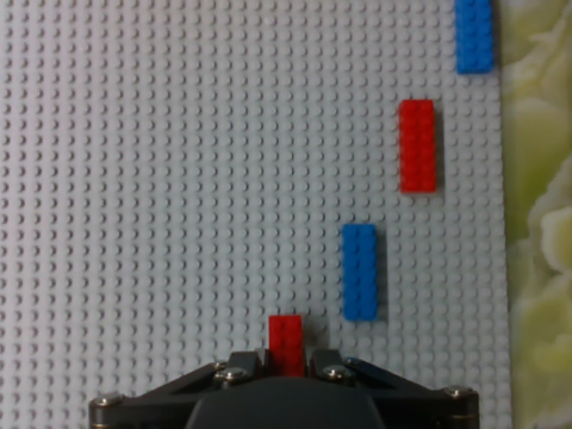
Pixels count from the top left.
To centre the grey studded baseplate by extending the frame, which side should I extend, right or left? Left.
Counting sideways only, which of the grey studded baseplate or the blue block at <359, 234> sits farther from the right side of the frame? The grey studded baseplate.
